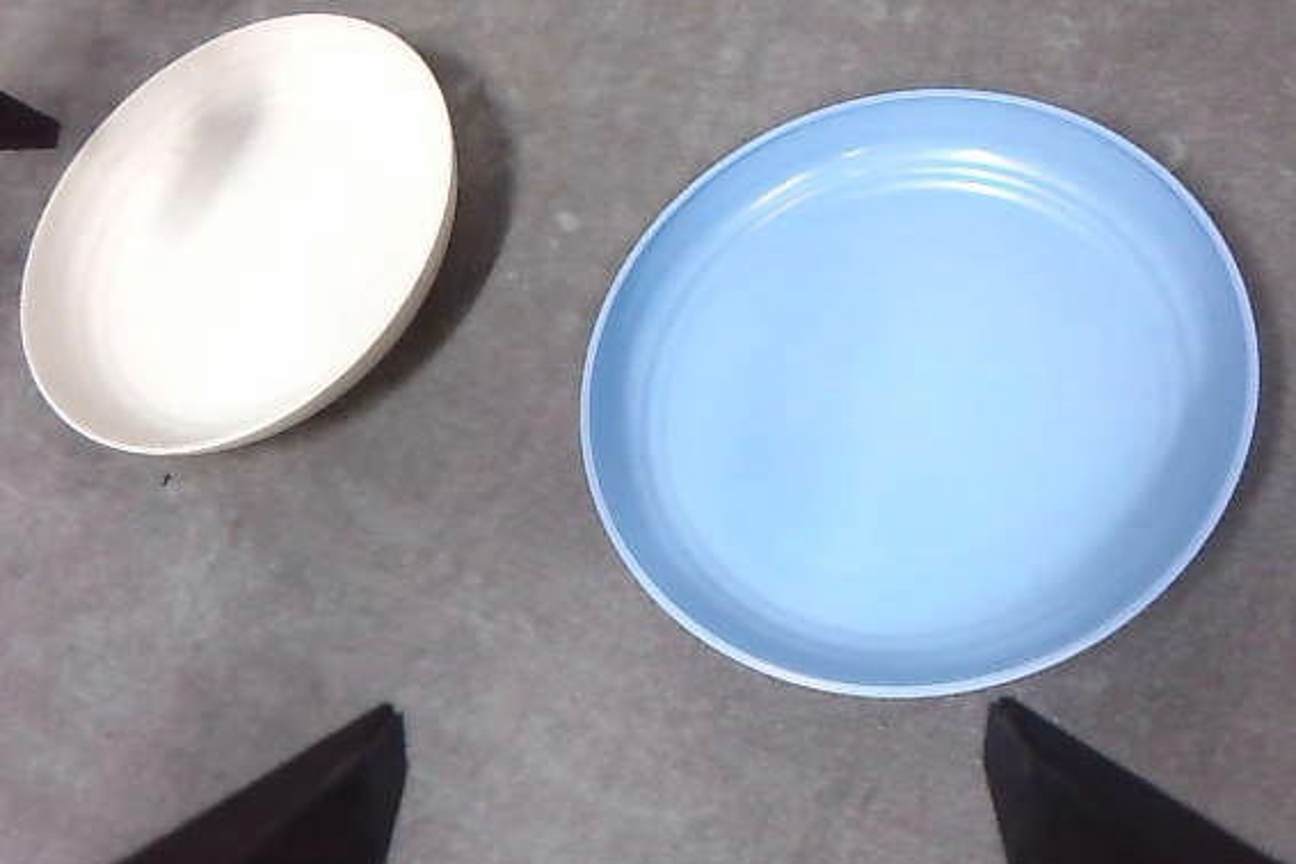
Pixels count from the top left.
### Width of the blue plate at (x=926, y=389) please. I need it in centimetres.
19.7 centimetres

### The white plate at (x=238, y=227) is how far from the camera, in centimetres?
43.5 centimetres

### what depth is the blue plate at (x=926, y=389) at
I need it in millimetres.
327 millimetres

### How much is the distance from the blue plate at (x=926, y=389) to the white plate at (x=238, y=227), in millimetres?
297 millimetres

